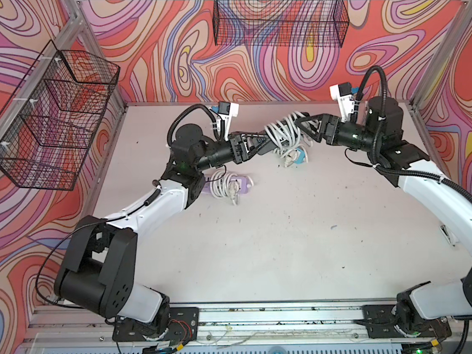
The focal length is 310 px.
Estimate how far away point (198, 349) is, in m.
0.717
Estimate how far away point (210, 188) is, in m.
0.920
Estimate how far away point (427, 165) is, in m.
0.566
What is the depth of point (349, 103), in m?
0.704
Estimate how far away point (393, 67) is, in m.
1.146
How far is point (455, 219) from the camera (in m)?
0.483
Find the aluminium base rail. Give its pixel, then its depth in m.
(300, 338), 0.738 m
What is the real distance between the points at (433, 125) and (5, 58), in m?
1.319
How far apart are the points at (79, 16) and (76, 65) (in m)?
0.149
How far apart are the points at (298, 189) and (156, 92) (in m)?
0.672
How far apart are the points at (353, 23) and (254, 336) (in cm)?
94.8
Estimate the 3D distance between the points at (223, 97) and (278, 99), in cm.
22.4
